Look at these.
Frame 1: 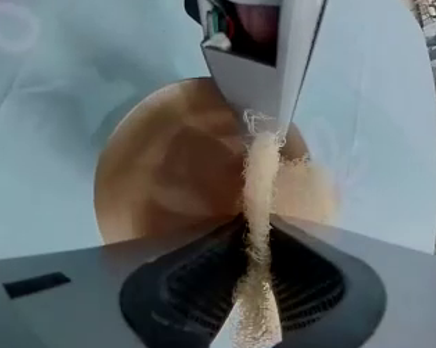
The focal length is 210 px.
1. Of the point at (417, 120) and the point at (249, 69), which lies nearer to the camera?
point at (249, 69)
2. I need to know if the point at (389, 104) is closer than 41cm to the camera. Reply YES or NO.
YES.
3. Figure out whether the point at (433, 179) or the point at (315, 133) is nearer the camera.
point at (315, 133)
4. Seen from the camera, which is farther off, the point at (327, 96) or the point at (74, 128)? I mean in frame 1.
point at (327, 96)
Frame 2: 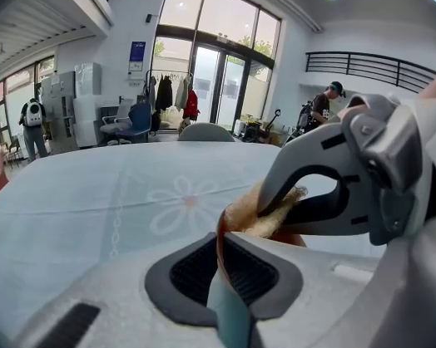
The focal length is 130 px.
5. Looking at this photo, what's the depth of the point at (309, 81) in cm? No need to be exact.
294
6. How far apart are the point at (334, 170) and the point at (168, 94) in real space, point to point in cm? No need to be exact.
309
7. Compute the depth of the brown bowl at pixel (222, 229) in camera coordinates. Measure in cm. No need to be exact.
12
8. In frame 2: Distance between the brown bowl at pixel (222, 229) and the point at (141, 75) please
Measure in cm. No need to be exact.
329
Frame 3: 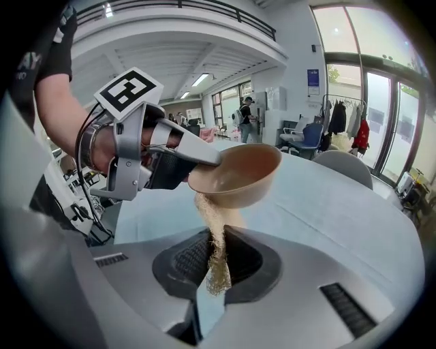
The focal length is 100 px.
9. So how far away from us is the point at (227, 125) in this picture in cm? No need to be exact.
442
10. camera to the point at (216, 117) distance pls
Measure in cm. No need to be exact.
470
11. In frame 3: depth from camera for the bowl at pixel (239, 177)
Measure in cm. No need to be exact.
15
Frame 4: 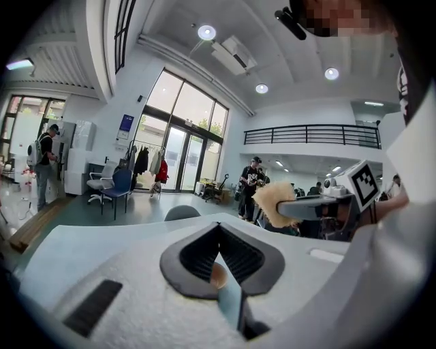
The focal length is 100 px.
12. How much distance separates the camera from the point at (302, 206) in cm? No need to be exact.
13
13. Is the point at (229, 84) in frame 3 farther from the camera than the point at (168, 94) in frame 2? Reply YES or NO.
YES.
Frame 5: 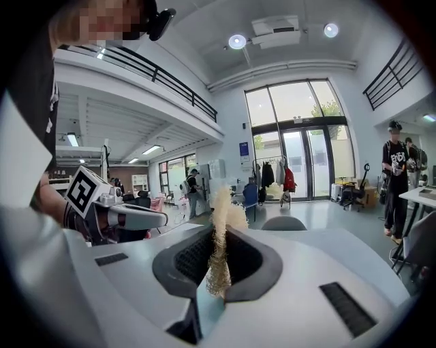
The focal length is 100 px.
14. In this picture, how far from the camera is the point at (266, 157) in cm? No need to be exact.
323
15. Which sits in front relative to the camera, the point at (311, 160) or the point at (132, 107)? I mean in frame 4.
point at (132, 107)
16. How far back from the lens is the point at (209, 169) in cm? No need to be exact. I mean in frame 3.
15
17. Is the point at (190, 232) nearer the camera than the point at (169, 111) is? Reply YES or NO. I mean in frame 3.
YES.
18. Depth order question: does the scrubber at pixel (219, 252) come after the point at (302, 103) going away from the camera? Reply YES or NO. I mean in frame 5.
NO.
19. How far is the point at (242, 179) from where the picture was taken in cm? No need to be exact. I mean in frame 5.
336
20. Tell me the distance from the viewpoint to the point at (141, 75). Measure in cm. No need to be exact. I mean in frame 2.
198
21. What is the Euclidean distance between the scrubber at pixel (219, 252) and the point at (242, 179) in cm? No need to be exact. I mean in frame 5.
335
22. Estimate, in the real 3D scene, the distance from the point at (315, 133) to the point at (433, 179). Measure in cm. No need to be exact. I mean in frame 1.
34
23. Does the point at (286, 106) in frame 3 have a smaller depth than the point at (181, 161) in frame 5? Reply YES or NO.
YES.
